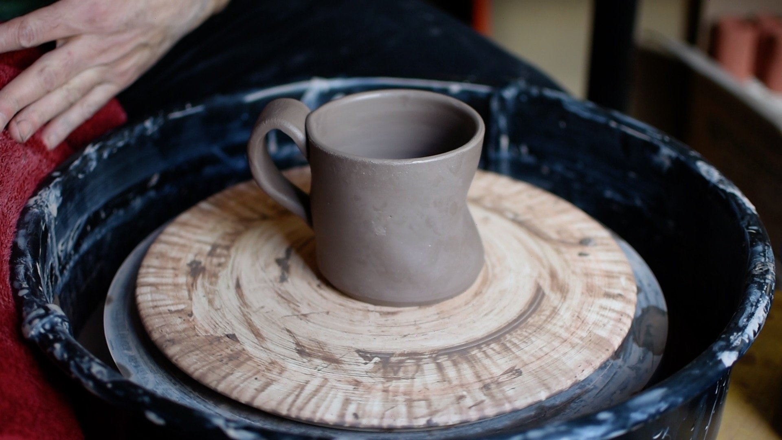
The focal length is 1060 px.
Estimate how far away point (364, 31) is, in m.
0.865
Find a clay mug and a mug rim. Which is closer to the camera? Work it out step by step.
Clay mug: at (381, 190), depth ≈ 53.8 cm
Mug rim: at (396, 93), depth ≈ 61.0 cm
Comparison: 53.8 < 61.0
Answer: clay mug
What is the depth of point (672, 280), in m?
0.677
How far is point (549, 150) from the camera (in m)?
0.750
